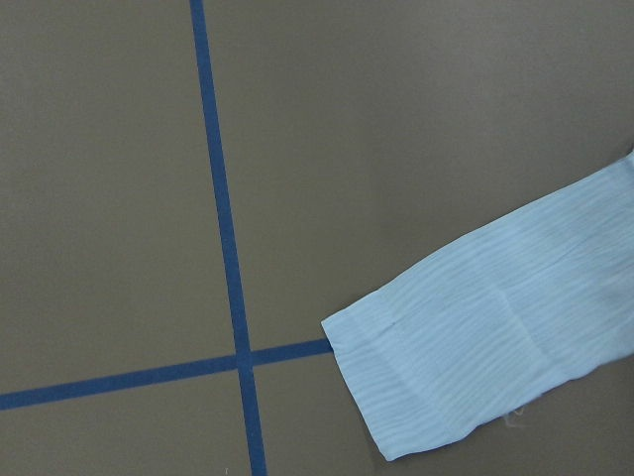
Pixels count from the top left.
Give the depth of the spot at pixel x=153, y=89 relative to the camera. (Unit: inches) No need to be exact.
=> 13 in, roughly.
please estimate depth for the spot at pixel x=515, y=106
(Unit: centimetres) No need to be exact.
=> Close to 37 cm.
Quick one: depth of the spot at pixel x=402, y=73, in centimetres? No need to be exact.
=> 36 cm from the camera.
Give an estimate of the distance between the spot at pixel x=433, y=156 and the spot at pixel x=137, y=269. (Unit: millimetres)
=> Straight line: 232 mm.
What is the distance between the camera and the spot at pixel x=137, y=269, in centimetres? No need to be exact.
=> Roughly 32 cm.
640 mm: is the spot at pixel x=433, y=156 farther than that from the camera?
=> nope
